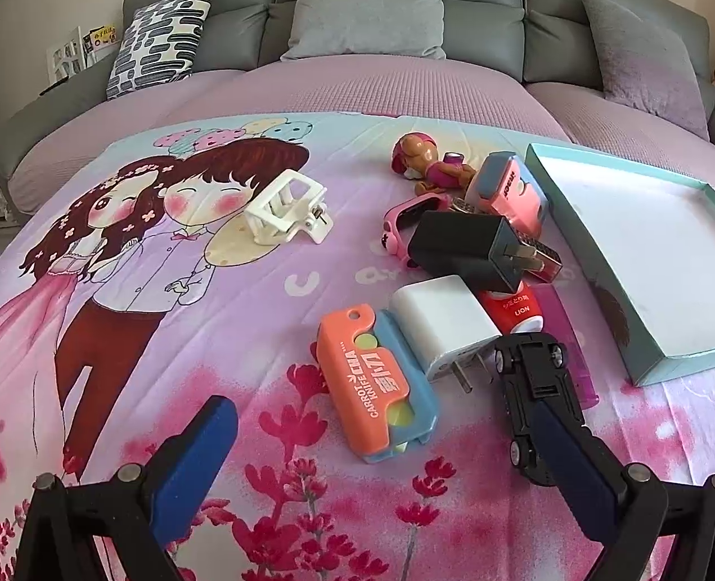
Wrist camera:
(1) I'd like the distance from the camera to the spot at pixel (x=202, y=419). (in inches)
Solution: The camera is 3.5 inches from the spot at pixel (x=202, y=419).
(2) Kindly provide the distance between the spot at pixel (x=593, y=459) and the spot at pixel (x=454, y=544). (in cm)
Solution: They're about 7.0 centimetres apart.
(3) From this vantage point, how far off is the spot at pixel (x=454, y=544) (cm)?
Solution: 10.2 centimetres.
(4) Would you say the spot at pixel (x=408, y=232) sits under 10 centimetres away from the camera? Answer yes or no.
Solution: no
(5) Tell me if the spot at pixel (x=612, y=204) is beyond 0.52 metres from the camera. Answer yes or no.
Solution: no
